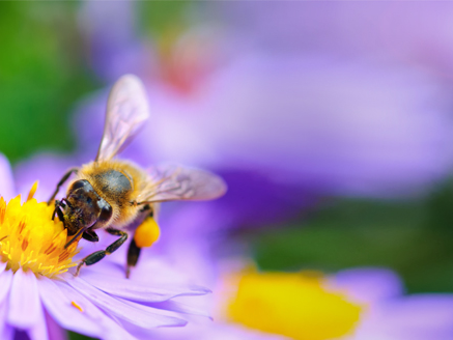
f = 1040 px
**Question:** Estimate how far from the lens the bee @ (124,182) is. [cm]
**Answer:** 8.8cm

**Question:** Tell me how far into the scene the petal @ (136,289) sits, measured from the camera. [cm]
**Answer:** 7.8cm

